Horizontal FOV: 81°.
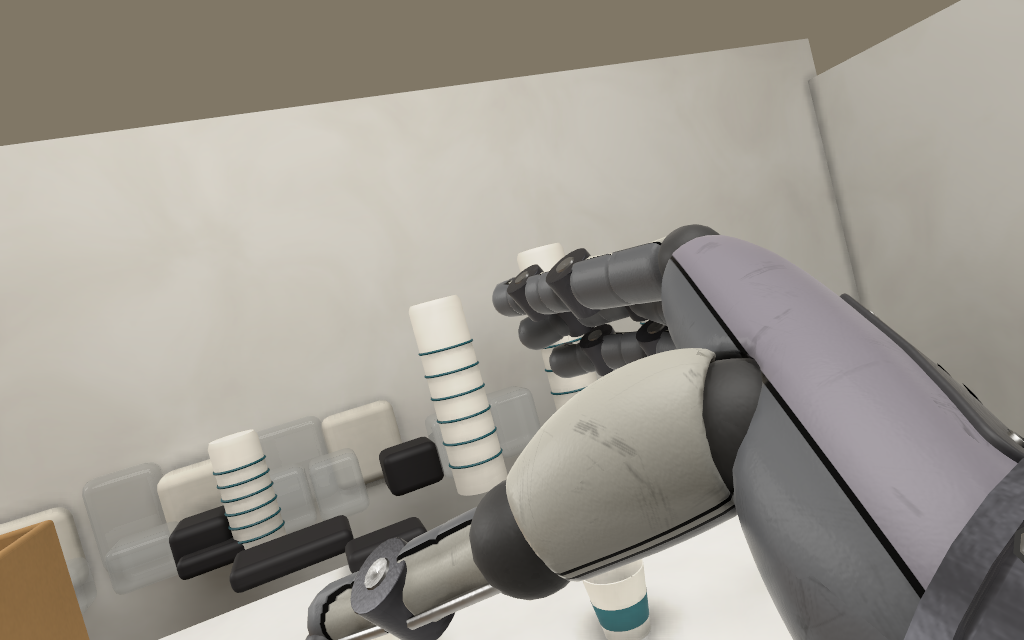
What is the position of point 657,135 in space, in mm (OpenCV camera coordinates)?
(472, -599, 1940)

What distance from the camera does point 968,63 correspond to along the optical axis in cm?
168.8

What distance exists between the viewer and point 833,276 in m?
2.17

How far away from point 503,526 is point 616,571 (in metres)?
0.67

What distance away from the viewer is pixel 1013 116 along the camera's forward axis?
162.4cm

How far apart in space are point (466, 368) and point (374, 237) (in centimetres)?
55.9

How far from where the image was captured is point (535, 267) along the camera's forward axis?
0.562 feet

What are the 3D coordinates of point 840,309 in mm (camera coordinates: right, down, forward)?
(45, -1, 83)

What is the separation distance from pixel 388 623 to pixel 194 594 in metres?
1.65

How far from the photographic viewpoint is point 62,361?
1370 mm

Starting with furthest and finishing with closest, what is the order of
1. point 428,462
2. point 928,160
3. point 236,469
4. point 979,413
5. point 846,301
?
point 928,160
point 428,462
point 236,469
point 846,301
point 979,413

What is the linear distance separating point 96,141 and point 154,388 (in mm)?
599

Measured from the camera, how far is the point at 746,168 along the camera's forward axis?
2.06 m

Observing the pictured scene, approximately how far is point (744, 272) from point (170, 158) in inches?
65.68

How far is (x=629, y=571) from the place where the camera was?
2.260 feet

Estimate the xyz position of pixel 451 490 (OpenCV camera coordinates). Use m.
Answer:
(-0.168, 0.474, 1.661)

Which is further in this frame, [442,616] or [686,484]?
[442,616]

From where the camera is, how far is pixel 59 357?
4.489 feet

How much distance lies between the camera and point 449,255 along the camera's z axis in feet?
5.54

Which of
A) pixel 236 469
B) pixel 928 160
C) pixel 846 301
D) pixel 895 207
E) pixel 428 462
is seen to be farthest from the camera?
pixel 895 207

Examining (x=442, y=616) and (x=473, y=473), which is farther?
(x=473, y=473)

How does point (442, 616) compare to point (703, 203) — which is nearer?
point (442, 616)

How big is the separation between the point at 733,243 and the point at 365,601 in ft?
0.29
